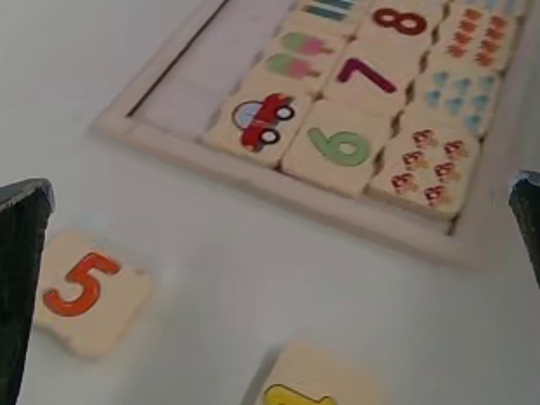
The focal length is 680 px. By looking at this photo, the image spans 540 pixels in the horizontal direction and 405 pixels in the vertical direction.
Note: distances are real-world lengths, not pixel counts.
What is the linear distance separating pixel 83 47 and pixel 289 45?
8.1cm

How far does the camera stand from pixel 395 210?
218 millimetres

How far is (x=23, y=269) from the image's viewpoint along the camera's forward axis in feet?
0.287

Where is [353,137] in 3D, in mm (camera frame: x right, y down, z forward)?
(28, -22, 232)

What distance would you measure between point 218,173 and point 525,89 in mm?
119

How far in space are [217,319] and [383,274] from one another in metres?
0.050

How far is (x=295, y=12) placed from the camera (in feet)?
0.897

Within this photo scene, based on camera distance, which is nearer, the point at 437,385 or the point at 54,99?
the point at 437,385

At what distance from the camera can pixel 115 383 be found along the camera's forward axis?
0.181m

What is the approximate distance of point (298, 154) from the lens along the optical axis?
227 millimetres

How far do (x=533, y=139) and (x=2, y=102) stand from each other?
0.188 meters

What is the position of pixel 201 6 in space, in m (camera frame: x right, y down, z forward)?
(-0.029, -0.082, 0.277)

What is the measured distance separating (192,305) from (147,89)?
0.089 m

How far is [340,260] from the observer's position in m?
0.207

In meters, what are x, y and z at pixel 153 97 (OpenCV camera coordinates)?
(-0.042, -0.038, 0.243)

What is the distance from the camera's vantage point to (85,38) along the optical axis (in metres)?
0.264

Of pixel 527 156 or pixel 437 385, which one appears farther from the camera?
pixel 527 156

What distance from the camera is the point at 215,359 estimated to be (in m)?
0.186

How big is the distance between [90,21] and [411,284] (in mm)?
165

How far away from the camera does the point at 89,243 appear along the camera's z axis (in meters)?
0.205
